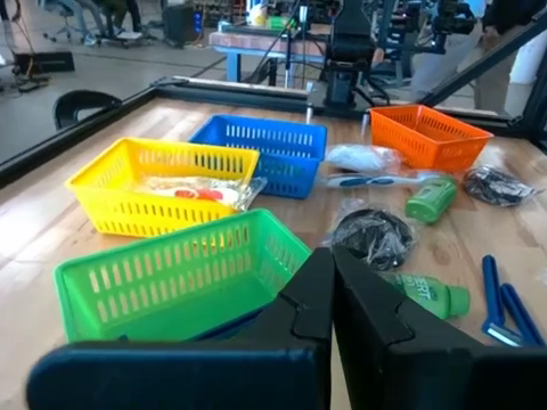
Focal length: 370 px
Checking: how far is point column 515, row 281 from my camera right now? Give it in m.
Approx. 0.328 m

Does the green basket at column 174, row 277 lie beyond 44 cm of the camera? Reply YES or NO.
NO

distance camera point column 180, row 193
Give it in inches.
Approx. 13.8 in

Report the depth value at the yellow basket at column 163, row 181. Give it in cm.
Approx. 37.5 cm

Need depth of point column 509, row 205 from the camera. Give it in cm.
Approx. 45.1 cm

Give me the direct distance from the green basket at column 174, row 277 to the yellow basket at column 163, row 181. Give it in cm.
Approx. 12.5 cm

